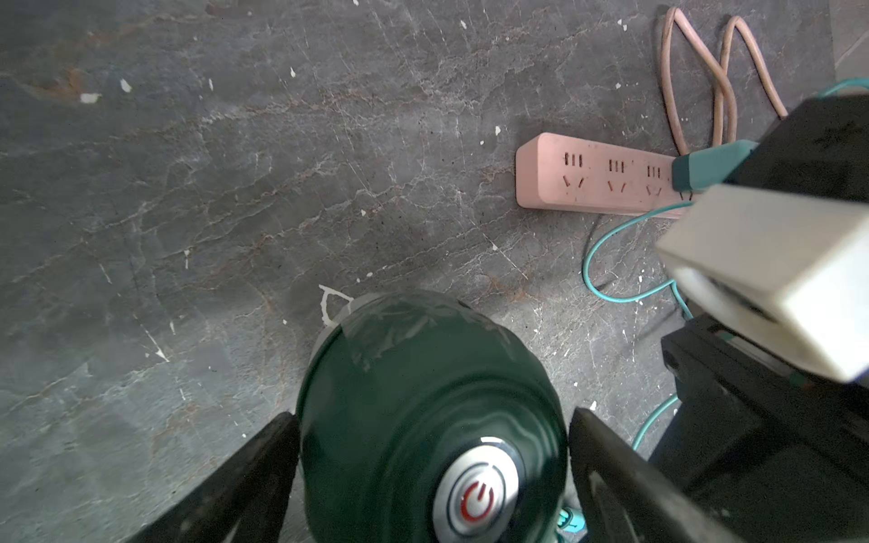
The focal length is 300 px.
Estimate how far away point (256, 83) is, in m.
0.159
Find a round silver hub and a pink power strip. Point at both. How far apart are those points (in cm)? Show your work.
Round silver hub: pixel (478, 489), depth ≈ 7.6 cm
Pink power strip: pixel (575, 174), depth ≈ 20.7 cm
Gap across the image ≈ 13.8 cm
Depth gap = 20.7 - 7.6 = 13.1 cm
Distance = √(gap across the image² + depth gap²) = √(13.8² + 13.1²) = 19.0 cm
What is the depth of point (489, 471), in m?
0.077
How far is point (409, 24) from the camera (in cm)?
19.2
